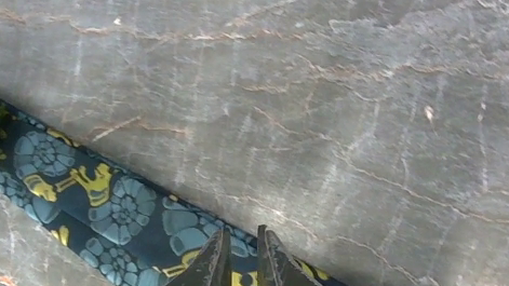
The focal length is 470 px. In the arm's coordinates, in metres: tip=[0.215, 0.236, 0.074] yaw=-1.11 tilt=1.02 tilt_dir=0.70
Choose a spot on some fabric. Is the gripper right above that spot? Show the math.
Fabric: pixel (134, 231)
Where the gripper would land: (297, 236)
Error right in the image ~ -0.079 m
Error up in the image ~ 0.002 m
Image right, in the arm's axes = (cos(yaw), sin(yaw)) = (cos(-1.11), sin(-1.11)) = (0.445, -0.896)
Image up, in the arm's axes = (-sin(yaw), cos(yaw)) = (0.896, 0.445)
Move = error right * image right + error up * image up = -0.079 * (0.445, -0.896) + 0.002 * (0.896, 0.445) = (-0.033, 0.072) m
Target = tip + move = (0.215, 0.236) + (-0.033, 0.072) = (0.182, 0.308) m
Distance to move = sqrt((-0.033)**2 + 0.072**2) = 0.079 m
Lined up (within 0.02 m)? 0.079 >= 0.02, so no
